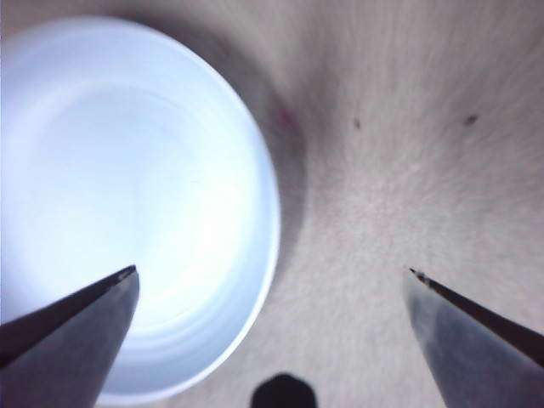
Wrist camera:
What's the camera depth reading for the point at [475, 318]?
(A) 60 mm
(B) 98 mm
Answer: B
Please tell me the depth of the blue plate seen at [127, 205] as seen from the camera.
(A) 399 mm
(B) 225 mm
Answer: B
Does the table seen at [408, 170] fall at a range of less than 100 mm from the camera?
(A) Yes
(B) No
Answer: B
